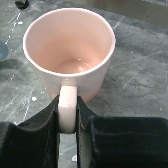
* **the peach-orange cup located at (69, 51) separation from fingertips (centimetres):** 7.3
